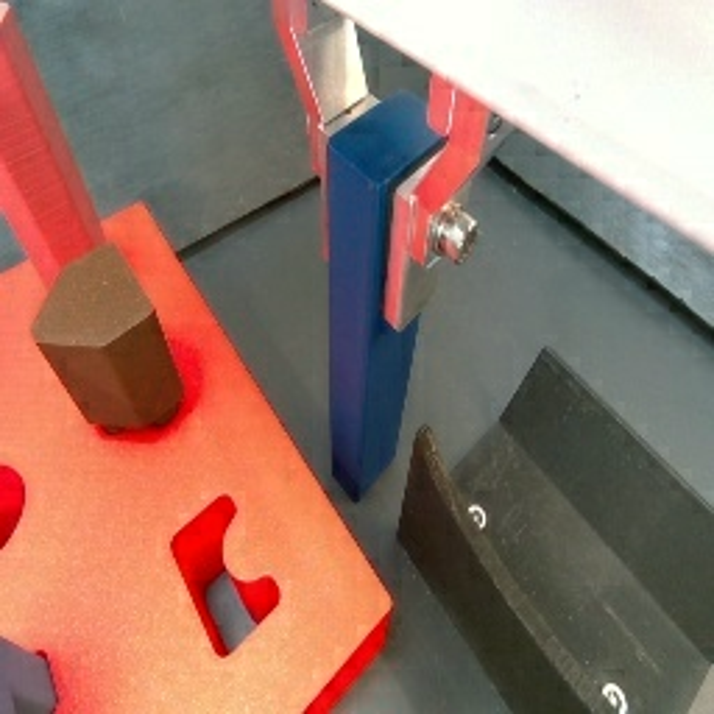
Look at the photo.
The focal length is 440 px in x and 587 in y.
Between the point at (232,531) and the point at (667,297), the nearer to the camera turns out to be the point at (232,531).
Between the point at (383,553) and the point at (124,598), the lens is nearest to the point at (124,598).
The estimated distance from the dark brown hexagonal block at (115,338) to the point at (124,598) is 7.2cm.
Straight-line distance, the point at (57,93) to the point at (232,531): 24.6cm.
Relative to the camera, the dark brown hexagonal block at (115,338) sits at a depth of 15.1cm.
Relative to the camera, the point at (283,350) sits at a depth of 27.8cm.
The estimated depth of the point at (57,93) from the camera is 27.2cm.
